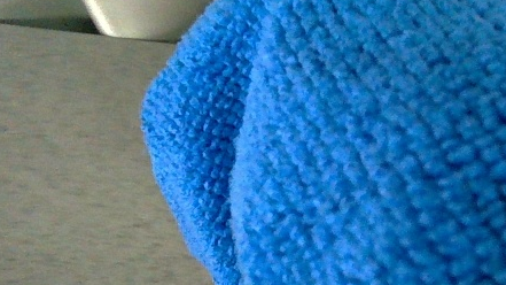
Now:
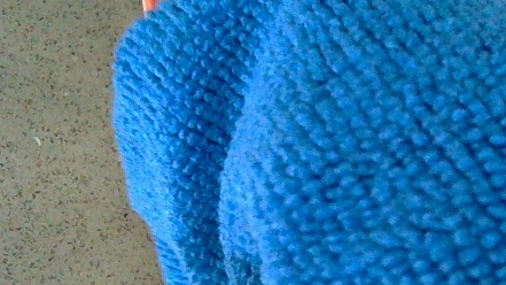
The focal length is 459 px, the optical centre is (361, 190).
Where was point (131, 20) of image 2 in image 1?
hidden
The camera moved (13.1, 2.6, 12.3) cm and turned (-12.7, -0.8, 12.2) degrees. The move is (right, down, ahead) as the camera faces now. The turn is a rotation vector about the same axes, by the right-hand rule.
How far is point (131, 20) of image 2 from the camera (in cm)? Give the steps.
Match in image 1: hidden, so can't triangulate
Estimated depth ≈ 30.7 cm
